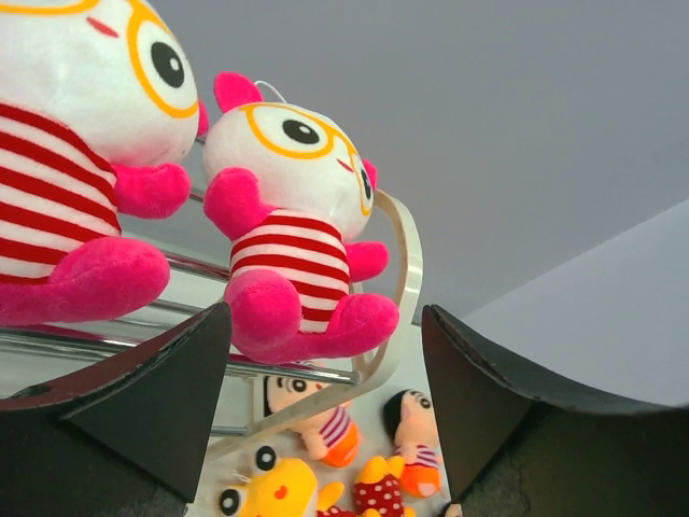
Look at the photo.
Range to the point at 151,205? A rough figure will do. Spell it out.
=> Eight inches
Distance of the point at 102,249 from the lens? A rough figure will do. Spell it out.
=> Six inches
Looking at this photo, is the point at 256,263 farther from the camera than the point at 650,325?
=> No
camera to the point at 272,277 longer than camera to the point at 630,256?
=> No
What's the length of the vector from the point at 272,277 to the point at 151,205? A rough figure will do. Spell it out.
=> Three inches
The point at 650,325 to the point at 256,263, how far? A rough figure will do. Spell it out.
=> Thirty-two inches
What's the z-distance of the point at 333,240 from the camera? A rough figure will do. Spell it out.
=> Ten inches
